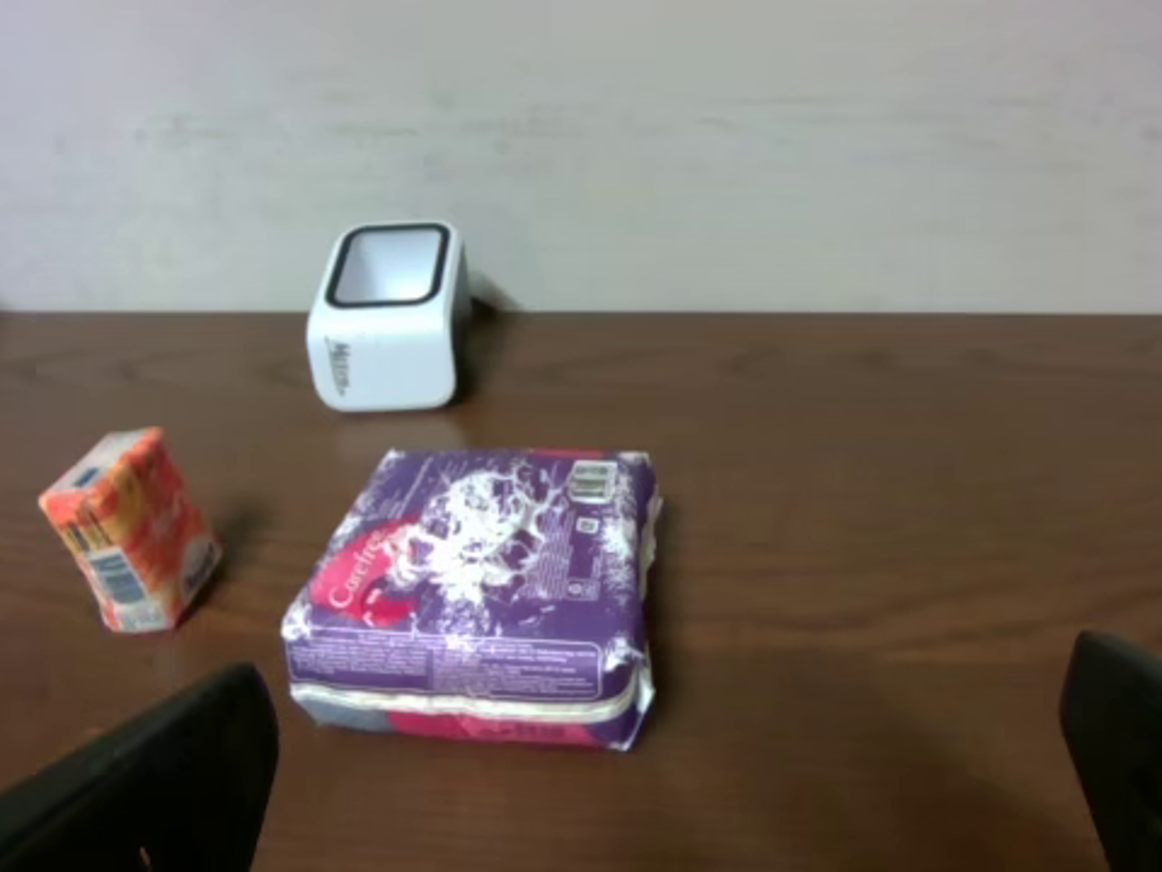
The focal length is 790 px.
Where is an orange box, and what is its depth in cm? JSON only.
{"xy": [131, 524], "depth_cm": 31.1}
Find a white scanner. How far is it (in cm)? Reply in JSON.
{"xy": [390, 306], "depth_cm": 46.5}
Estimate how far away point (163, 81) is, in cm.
54.5
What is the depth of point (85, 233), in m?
0.613
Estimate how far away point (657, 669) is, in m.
0.310
